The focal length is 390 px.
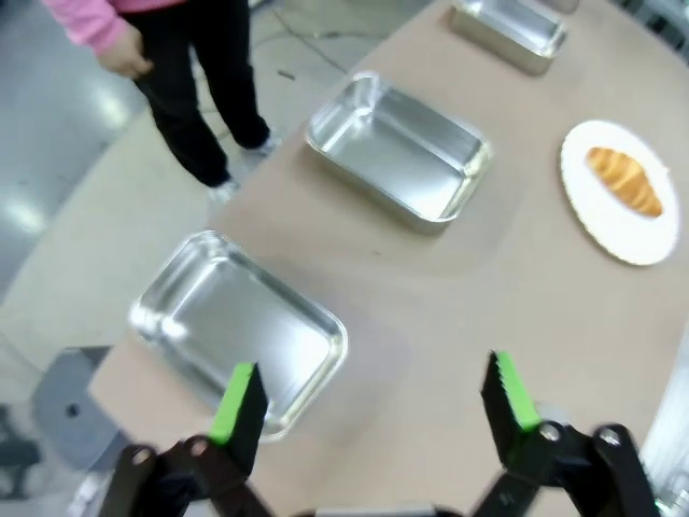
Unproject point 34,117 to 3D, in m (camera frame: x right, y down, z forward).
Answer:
(-1.680, -0.848, 1.435)

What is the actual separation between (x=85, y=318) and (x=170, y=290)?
1.133 meters

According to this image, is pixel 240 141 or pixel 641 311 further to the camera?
pixel 240 141

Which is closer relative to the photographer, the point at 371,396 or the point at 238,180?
the point at 371,396

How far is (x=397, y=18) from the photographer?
1.713 m

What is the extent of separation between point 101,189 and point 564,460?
170.1cm

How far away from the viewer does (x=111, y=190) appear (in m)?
1.332

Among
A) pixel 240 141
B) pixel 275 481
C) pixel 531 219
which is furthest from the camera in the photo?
pixel 240 141

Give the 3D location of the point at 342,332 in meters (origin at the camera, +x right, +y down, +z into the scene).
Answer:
(-0.008, 0.048, 0.339)

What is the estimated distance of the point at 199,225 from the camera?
51.39 inches

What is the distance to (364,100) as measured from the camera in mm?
448

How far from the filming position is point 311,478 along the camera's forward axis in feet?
1.153

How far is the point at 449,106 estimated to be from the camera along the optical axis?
476mm

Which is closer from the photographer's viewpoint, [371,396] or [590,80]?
[371,396]

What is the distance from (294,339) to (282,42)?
1.737 meters

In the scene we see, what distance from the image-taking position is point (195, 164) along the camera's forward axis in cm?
113.0

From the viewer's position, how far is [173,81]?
2.503ft

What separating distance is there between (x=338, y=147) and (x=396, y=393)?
0.289 metres

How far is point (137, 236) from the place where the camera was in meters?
1.280

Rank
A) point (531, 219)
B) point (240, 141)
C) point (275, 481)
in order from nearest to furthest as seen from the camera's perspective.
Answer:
point (275, 481) → point (531, 219) → point (240, 141)

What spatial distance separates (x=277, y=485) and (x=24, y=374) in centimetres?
134.0

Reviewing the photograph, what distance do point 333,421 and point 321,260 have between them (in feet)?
0.554

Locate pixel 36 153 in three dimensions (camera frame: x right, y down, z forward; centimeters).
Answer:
(-153.8, -60.6, 137.3)
